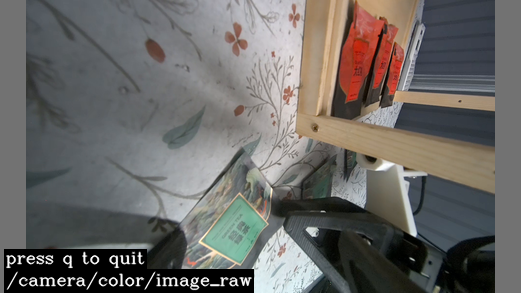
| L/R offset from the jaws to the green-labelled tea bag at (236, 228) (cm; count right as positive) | -1.9 |
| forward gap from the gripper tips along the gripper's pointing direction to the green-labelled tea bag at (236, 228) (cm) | 2.6 |
